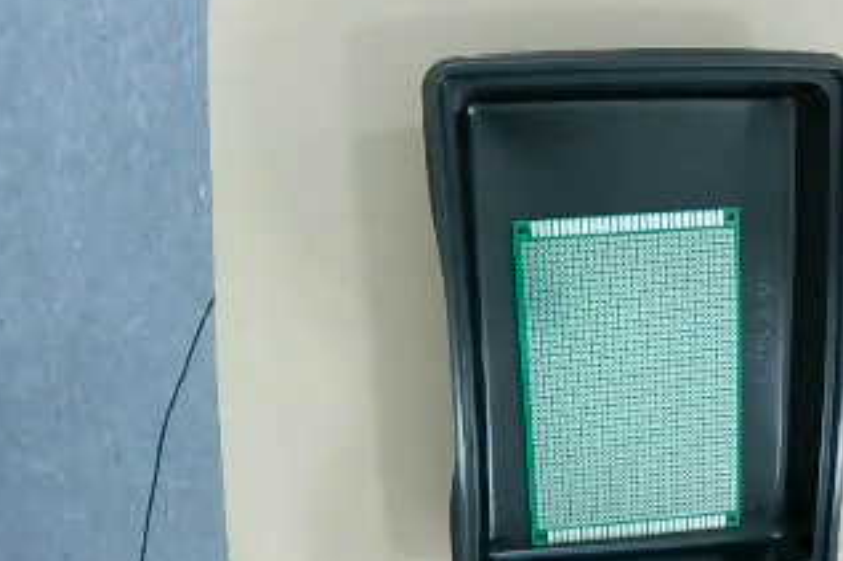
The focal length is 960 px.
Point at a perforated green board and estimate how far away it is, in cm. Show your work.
Position in the image: (628, 296)
Endpoints: (524, 383), (739, 371)
Size in pixels = √((739 − 524)² + (383 − 371)²) = 215 px
True size ≈ 7.8 cm
Depth = focal length × true size ÷ size in pixels = 960 × 7.8 ÷ 215 = 34.8 cm
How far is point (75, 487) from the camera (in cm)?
129.9
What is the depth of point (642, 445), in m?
0.341
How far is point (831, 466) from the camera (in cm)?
31.2
